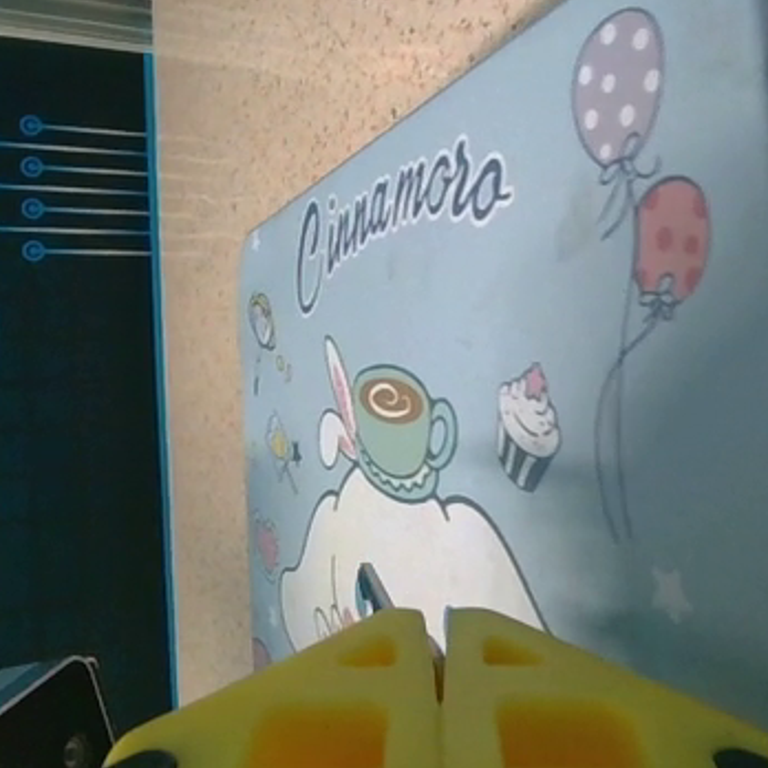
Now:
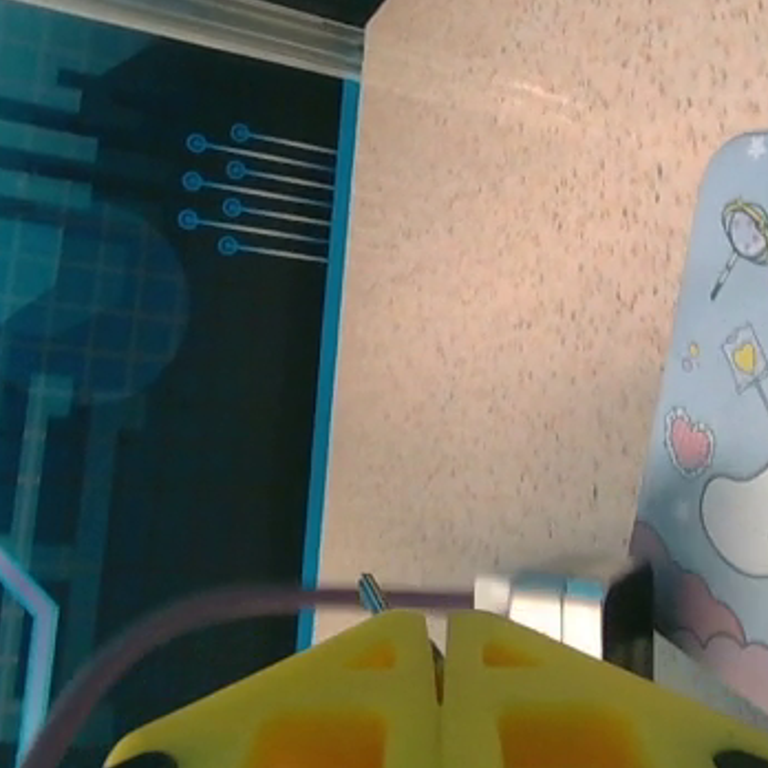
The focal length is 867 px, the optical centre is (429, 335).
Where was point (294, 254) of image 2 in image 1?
[113, 251]
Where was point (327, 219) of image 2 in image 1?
[145, 208]
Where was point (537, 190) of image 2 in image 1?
[297, 152]
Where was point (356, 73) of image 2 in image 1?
[150, 45]
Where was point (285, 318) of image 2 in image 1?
[111, 322]
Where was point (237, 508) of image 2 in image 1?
[83, 534]
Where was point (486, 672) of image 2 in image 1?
on the gripper
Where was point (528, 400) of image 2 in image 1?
hidden
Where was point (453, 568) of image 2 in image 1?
hidden
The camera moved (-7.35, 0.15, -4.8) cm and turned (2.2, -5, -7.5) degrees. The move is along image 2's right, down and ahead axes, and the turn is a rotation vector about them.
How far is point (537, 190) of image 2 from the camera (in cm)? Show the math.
In image 1: (297, 152)
Lens distortion: small
Corrected for the turn = (297, 152) rotated by (-2.2, 5, 7.5) degrees = (396, 177)
Parallax in x = 396 - 537 = -141 px
Pixels from centre = 396 - 429 = -33 px
Depth = (focal length * move right - pixels from centre * move ahead) / parallax = (867 * (-7.35) - (-33) * (-4.8)) / (-141) = (-6372.45 - 158.4) / (-141) = -6530.85 / (-141) = 46.3 cm
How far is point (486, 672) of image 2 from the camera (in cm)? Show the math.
In image 1: it moves with the camera, so can't triangulate
Estimated depth: about 7.6 cm
